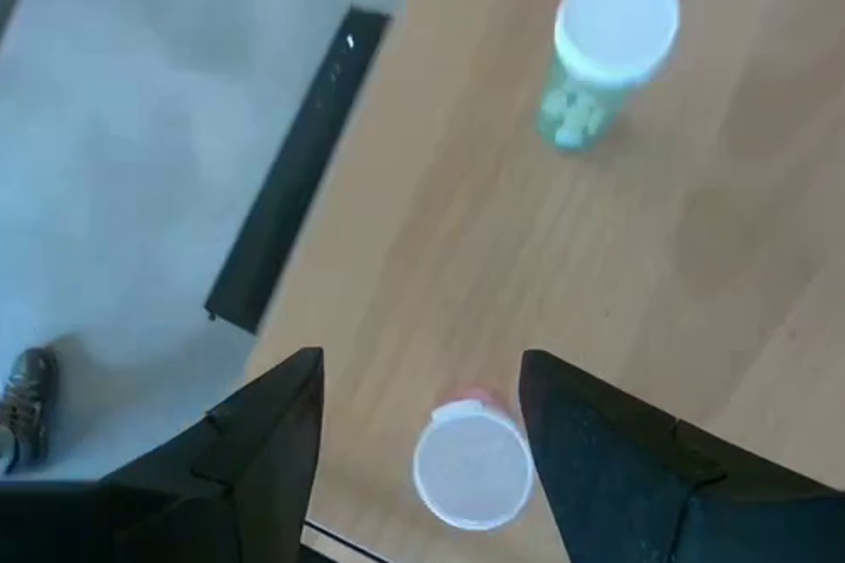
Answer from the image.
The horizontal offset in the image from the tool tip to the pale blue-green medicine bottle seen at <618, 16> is 4 cm to the right.
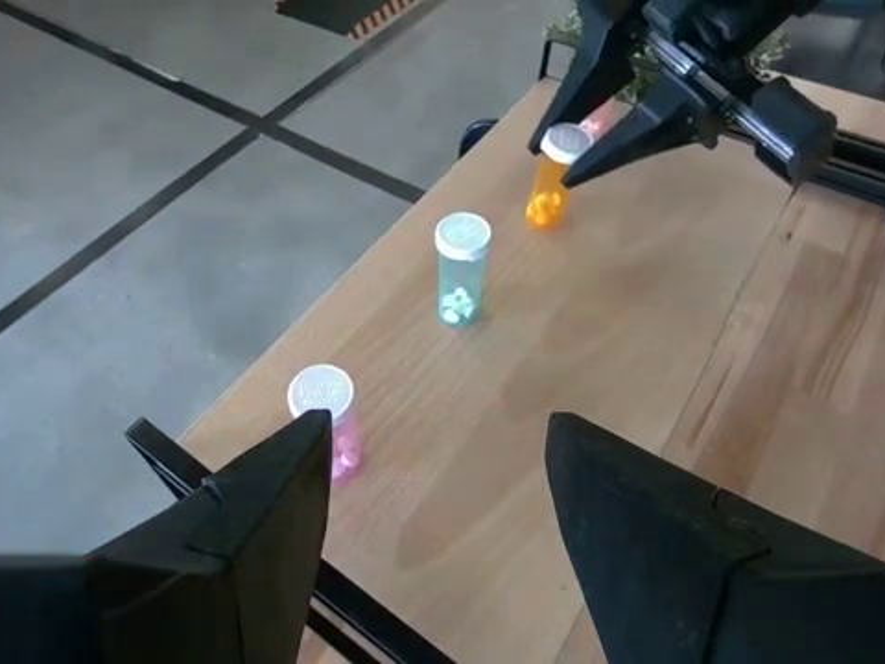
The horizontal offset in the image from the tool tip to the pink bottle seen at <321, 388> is 4 cm to the left.
